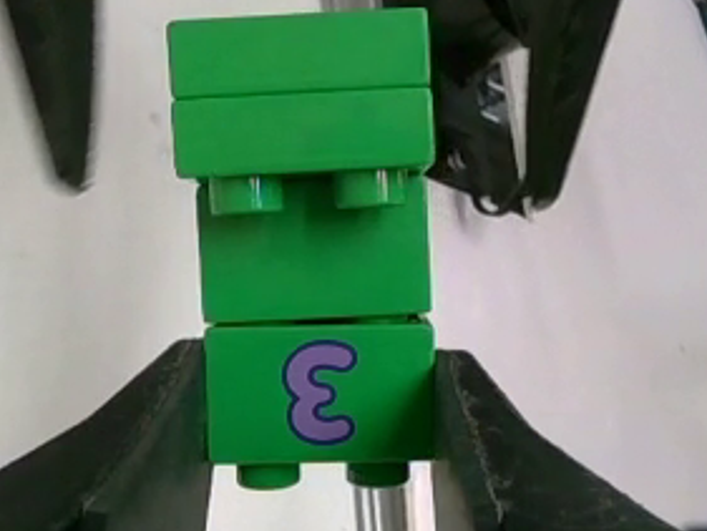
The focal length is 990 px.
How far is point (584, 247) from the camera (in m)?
0.662
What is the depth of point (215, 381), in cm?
13.5
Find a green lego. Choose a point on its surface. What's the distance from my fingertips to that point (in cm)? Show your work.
Where the fingertips would meet: pixel (322, 370), depth ≈ 14.9 cm
Green lego: pixel (303, 393), depth ≈ 13.5 cm
Forward = object depth − fingertip depth = 13.5 − 14.9 = -1.4 cm
Right of the fingertips ≈ -0.2 cm
Down from the fingertips ≈ 0.2 cm
Straight-line distance = √(forward² + right² + down²) = √((-1.4)² + (-0.2)² + 0.2²) = 1.4 cm
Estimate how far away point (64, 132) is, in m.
0.140
